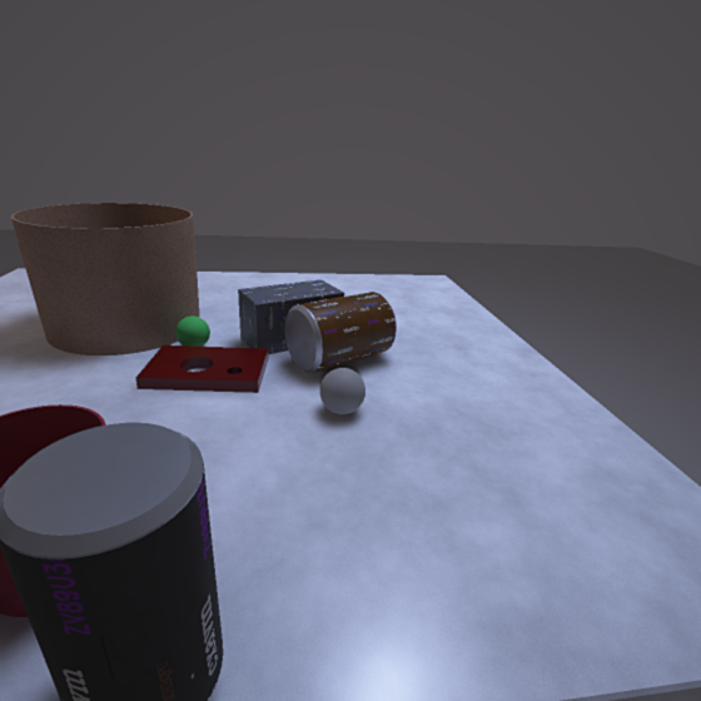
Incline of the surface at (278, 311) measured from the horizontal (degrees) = 90
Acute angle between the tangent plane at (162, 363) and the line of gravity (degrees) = 90
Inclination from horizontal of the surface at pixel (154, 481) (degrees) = 0
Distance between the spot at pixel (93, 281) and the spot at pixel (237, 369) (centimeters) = 17.4
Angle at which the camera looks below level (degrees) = 25
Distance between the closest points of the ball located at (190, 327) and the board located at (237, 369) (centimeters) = 0.6
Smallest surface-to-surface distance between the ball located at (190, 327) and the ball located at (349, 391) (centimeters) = 17.5
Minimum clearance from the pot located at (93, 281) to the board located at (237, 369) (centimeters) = 2.1
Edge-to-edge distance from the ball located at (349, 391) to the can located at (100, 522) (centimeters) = 19.4
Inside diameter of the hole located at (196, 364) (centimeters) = 3.2
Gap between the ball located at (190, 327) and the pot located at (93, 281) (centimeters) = 0.8
